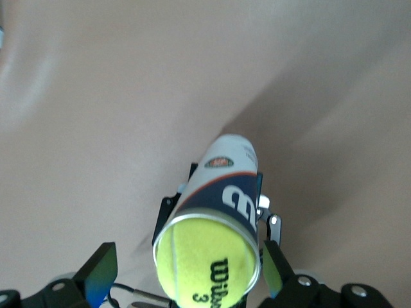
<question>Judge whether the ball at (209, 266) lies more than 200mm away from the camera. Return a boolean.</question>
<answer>false</answer>
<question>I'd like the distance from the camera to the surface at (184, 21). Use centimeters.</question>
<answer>30.1cm</answer>
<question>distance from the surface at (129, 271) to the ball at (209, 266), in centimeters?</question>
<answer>39.3cm</answer>
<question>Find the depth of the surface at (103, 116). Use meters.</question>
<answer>0.365m</answer>
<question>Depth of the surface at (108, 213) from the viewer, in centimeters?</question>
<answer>43.3cm</answer>
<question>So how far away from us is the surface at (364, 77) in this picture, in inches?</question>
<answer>11.5in</answer>
